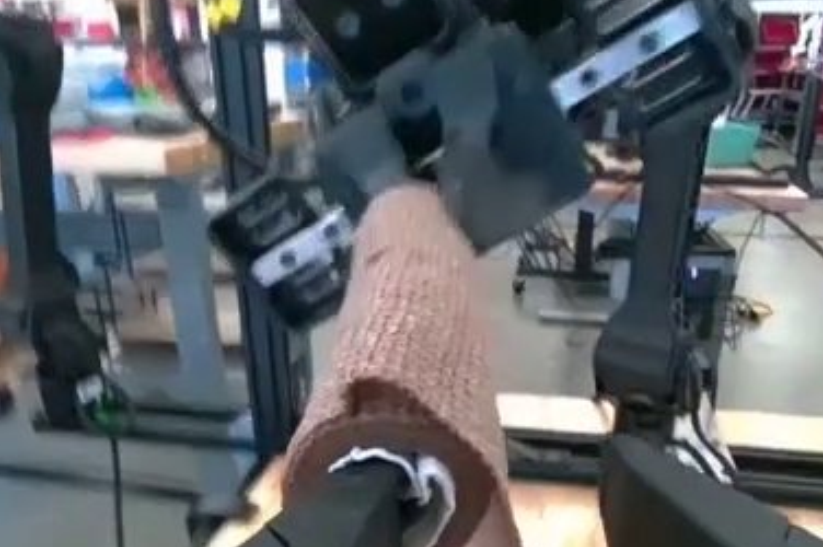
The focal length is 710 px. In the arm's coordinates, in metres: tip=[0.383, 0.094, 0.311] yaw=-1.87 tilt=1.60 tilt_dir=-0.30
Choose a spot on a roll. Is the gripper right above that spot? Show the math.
Roll: at (403, 381)
Where the gripper would land: (504, 472)
Error right in the picture ~ -0.015 m
Error up in the picture ~ -0.002 m
Picture right, in the arm's axes = (cos(yaw), sin(yaw)) = (cos(-1.87), sin(-1.87)) = (-0.295, -0.956)
Picture up, in the arm's axes = (-sin(yaw), cos(yaw)) = (0.956, -0.295)
Move = error right * picture right + error up * picture up = -0.015 * (-0.295, -0.956) + (-0.002) * (0.956, -0.295) = (0.003, 0.015) m
New position = tip + move = (0.383, 0.094) + (0.003, 0.015) = (0.386, 0.109) m
Distance to move = sqrt(0.003**2 + 0.015**2) = 0.015 m
Lined up (within 0.02 m)? 0.015 < 0.02, so yes
